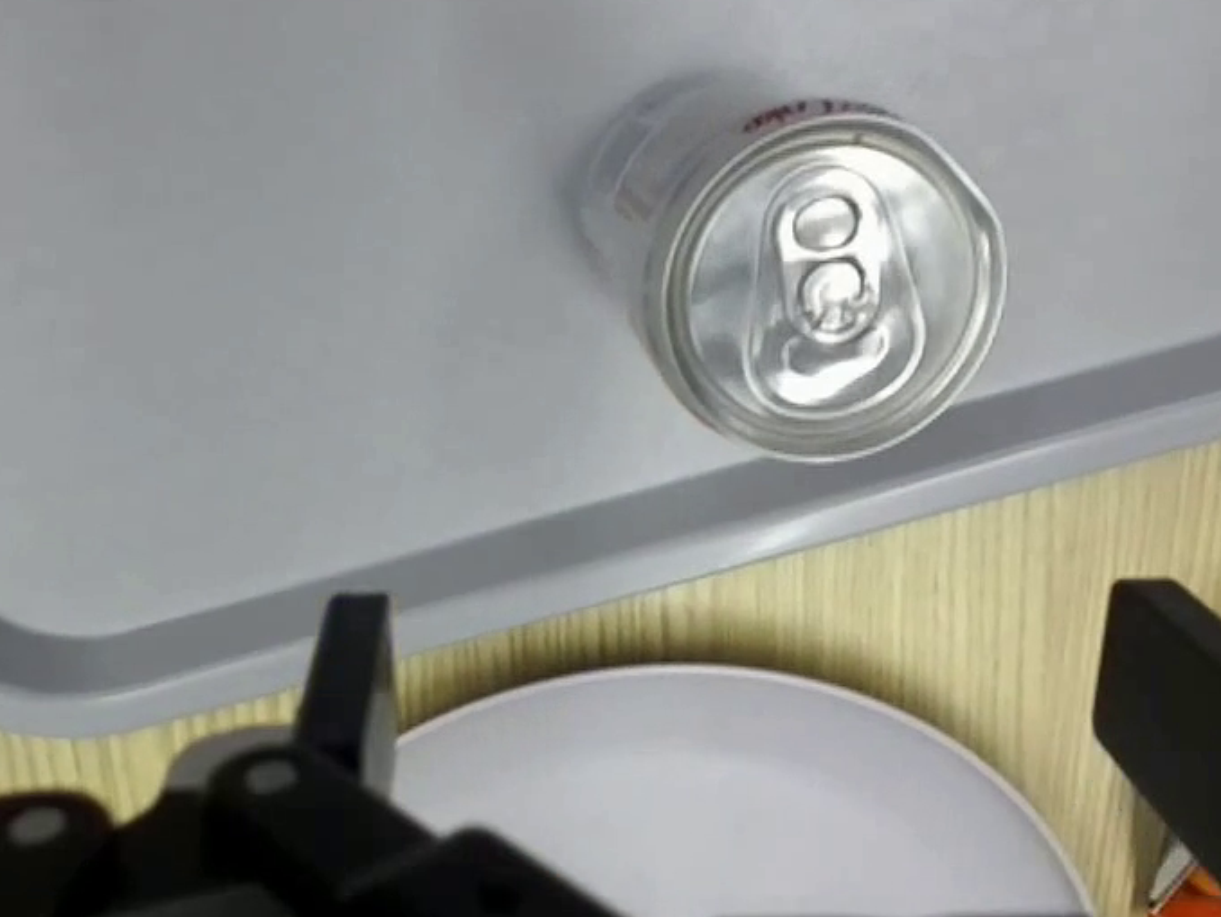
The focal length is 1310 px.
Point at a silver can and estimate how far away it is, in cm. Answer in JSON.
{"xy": [787, 224], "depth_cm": 20.1}
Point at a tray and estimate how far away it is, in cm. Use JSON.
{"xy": [99, 139], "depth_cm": 29.1}
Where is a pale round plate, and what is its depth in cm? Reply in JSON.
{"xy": [732, 791], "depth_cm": 35.4}
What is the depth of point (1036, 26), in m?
0.29
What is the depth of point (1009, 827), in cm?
35.1
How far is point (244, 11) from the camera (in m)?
0.28
